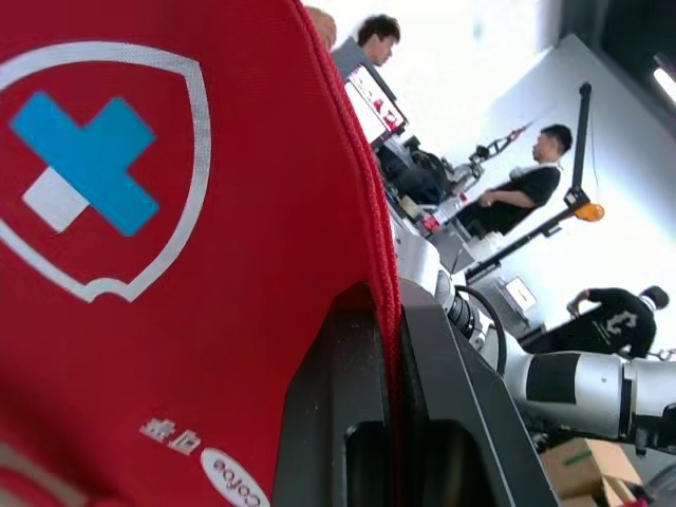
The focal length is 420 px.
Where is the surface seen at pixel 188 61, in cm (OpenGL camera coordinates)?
(-3.8, 4.9, -10.3)

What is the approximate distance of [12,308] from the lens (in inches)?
5.72

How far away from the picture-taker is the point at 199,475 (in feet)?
0.514

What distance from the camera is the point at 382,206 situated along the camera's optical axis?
0.254 feet

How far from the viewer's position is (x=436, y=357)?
0.215 ft

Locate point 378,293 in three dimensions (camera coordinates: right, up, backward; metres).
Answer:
(0.007, -0.007, -0.073)

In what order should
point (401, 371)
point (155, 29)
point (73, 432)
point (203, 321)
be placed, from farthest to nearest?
point (73, 432) > point (203, 321) > point (155, 29) > point (401, 371)

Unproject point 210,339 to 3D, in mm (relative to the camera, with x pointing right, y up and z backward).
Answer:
(-40, -26, -128)

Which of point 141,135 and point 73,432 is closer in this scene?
point 141,135

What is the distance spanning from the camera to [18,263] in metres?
0.139

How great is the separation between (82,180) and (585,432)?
15.83 inches

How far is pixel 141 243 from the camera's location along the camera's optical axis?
0.126 meters

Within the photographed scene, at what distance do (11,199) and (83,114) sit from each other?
0.041 meters

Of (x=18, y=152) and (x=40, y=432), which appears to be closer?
(x=18, y=152)

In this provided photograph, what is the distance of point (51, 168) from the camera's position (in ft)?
0.414

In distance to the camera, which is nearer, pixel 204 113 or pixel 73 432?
pixel 204 113

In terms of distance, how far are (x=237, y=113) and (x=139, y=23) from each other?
0.036m

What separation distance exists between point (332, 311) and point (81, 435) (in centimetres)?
15.5

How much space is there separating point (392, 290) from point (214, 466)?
0.119 meters

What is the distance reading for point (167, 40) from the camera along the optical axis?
10.3cm

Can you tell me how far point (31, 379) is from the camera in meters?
0.157

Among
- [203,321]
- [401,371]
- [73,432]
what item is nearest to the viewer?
[401,371]

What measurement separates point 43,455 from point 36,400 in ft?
0.095
